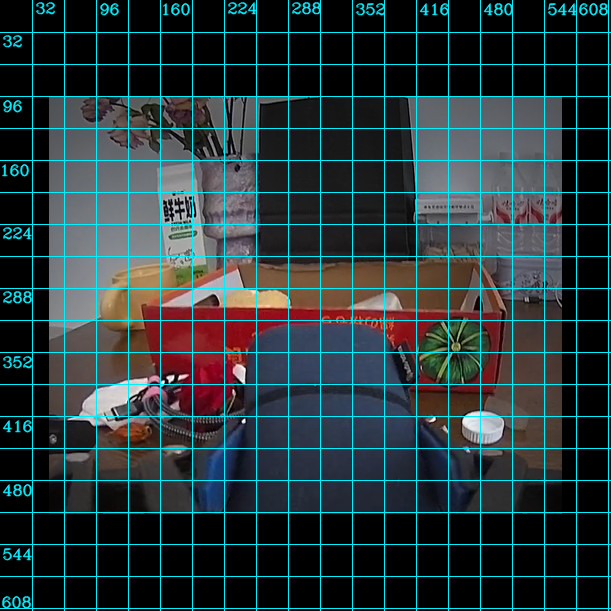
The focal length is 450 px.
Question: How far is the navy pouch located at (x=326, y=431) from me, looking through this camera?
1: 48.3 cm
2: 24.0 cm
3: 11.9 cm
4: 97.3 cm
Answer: 3

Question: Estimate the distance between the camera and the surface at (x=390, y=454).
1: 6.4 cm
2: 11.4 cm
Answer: 2

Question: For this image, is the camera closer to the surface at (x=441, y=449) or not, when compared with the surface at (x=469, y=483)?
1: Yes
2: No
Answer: 2

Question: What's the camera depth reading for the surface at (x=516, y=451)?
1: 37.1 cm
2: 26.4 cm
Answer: 2

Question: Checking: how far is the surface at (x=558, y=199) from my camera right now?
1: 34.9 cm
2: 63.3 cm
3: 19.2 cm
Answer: 2

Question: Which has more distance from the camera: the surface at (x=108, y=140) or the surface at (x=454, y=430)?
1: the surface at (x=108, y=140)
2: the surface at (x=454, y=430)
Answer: 1

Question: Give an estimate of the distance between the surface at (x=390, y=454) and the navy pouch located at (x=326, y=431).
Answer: 1.8 cm

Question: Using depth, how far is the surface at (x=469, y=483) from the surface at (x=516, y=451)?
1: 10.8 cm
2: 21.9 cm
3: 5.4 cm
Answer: 2

